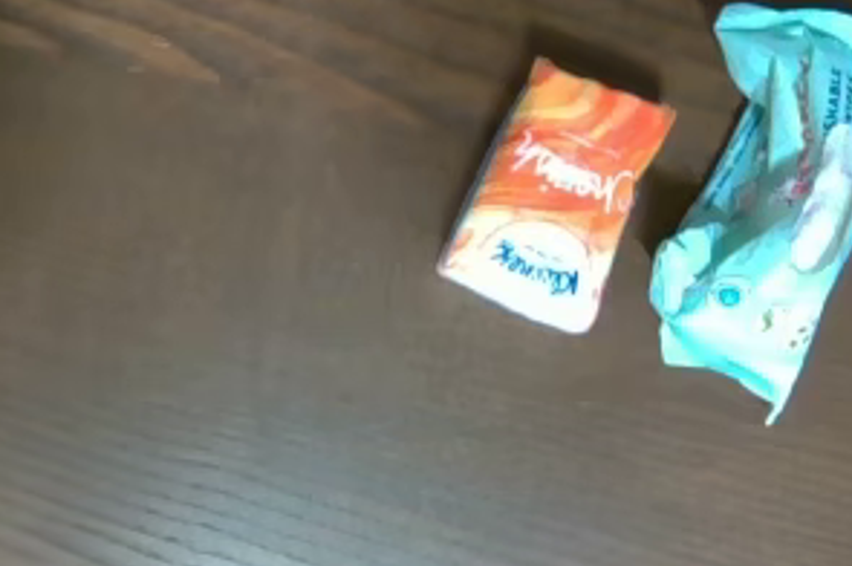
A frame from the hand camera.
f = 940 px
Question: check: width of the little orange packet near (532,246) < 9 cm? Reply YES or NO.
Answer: YES

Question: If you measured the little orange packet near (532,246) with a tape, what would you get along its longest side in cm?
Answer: 7.2

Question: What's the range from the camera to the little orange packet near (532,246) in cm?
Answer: 28.6

